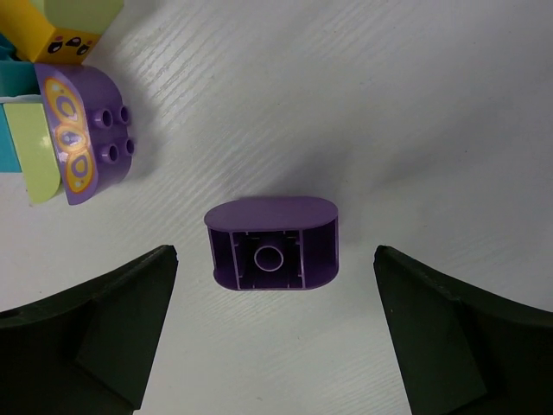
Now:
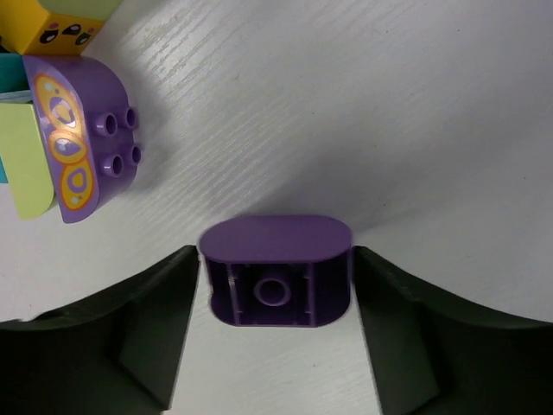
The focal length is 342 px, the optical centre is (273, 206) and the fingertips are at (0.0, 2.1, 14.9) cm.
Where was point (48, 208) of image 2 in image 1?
[56, 193]
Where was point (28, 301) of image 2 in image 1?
[37, 288]
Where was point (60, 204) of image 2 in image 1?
[66, 188]
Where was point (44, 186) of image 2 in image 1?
[52, 173]
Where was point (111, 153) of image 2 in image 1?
[107, 143]
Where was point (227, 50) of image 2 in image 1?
[204, 54]
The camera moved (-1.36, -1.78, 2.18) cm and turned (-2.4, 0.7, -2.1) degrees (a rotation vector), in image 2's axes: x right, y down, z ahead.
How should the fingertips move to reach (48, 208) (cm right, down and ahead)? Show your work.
Match in image 1: (56, 193)
Lens distortion: small
Without the rotation = (56, 193) rotated by (2.4, -0.7, 2.1) degrees = (50, 170)
Disparity in y = 170 - 208 = -38 px
Pixels from centre = 170 - 206 = -36 px
Depth = (focal length * move down - pixels from centre * move ahead) / disparity = (342 * (-1.78) - (-36) * 2.18) / (-38) = (-608.76 - (-78.48)) / (-38) = -530.28 / (-38) = 14.0 cm
Right of the camera ~ -9.4 cm
Down from the camera ~ 0.1 cm
From the fingertips = (right, down, depth) - fingertips = (-9.4, 0.1, 14.0) - (0.0, 2.1, 14.9) = (-9.4, -2.0, -0.9) cm
Between the fingers? no
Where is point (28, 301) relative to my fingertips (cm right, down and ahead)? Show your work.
Match in image 1: (37, 288)
Lens distortion: small
Without the rotation = (37, 288) rotated by (2.4, -0.7, 2.1) degrees = (30, 265)
Disparity in y = 265 - 301 = -36 px
Pixels from centre = 265 - 206 = 59 px
Depth = (focal length * move down - pixels from centre * move ahead) / disparity = (342 * (-1.78) - 59 * 2.18) / (-36) = (-608.76 - 128.62) / (-36) = -737.38 / (-36) = 20.5 cm
Right of the camera ~ -15.0 cm
Down from the camera ~ 5.8 cm
From the fingertips = (right, down, depth) - fingertips = (-15.0, 5.8, 20.5) - (0.0, 2.1, 14.9) = (-15.0, 3.7, 5.6) cm
Between the fingers? no
